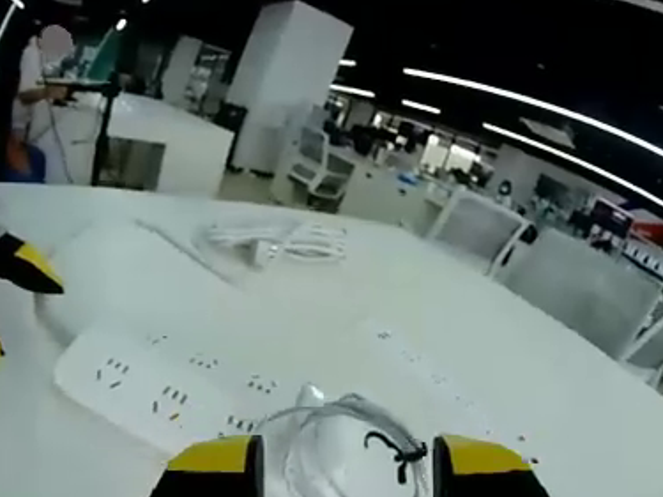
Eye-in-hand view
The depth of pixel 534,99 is 3.836 meters.
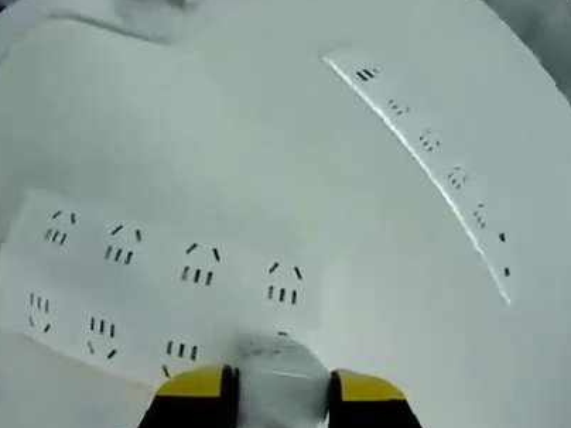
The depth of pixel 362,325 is 0.191 meters.
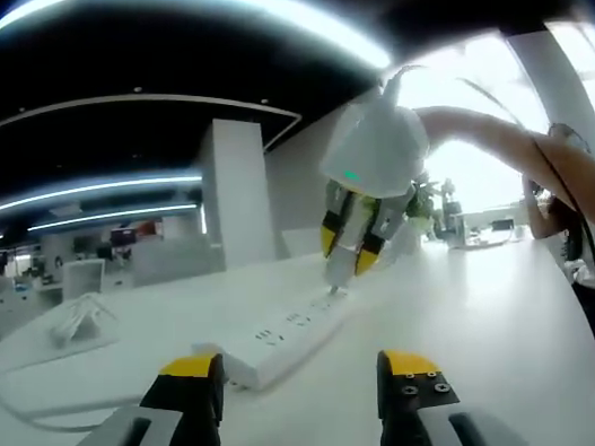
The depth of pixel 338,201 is 0.255 meters.
